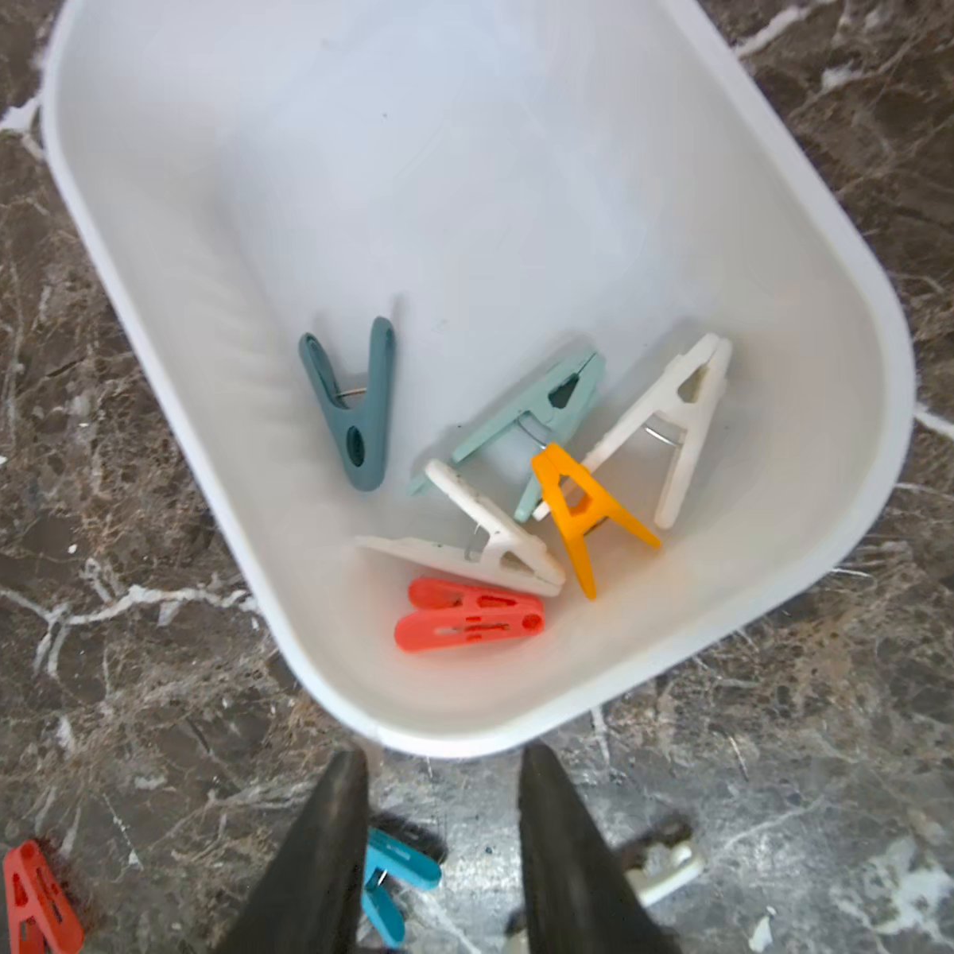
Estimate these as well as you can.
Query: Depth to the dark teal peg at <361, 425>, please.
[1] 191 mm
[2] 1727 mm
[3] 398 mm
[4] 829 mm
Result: 1
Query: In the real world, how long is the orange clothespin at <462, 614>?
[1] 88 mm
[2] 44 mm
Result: 2
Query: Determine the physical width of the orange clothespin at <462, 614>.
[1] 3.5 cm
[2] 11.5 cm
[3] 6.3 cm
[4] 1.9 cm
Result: 4
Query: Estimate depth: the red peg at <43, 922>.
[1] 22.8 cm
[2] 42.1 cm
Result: 1
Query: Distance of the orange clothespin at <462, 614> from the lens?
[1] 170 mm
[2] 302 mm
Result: 1
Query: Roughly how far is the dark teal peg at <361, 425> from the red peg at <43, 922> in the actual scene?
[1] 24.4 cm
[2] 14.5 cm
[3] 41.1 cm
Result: 1
